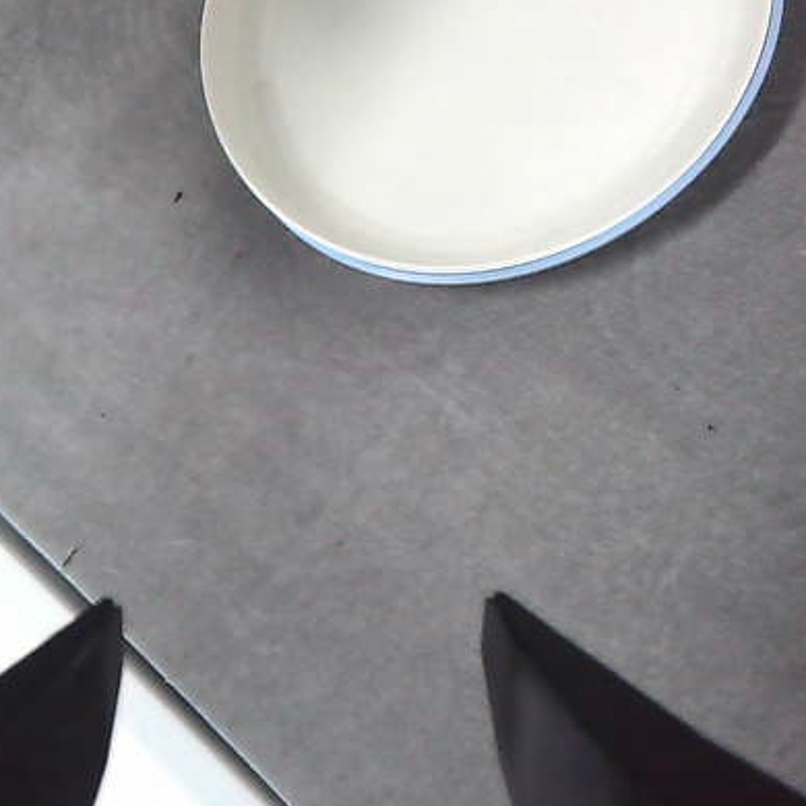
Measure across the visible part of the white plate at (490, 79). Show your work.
Real size ≈ 19.8 cm
Edge pixels: (205, 98), (755, 98)
Size in pixels = 755 - 205 = 550 px
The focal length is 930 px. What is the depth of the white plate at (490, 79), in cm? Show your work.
Distance from the camera = focal length × real size / size in pixels = 930 × 19.8 / 550 = 33.5 cm
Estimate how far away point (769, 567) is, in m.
0.29
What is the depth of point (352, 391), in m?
0.35
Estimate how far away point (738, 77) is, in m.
0.30
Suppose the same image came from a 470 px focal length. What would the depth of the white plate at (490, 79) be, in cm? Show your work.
Distance from the camera = focal length × real size / size in pixels = 470 × 19.8 / 550 = 16.9 cm
